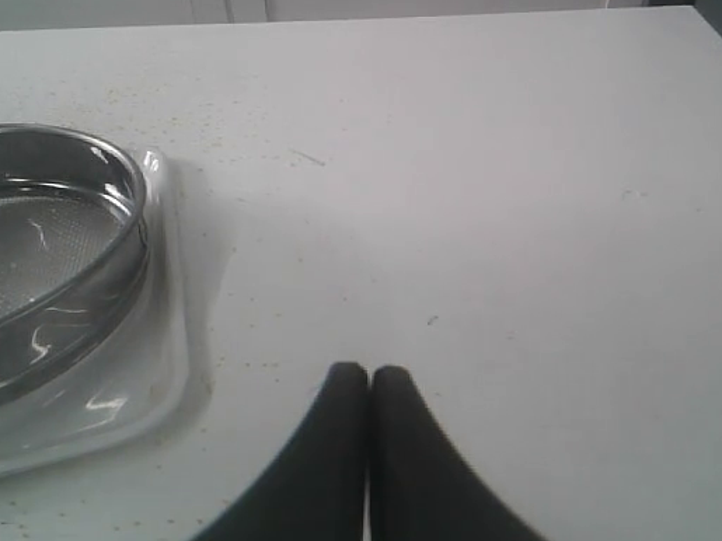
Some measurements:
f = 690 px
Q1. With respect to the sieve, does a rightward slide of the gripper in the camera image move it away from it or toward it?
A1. Away from it

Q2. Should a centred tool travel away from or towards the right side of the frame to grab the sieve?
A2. Away from

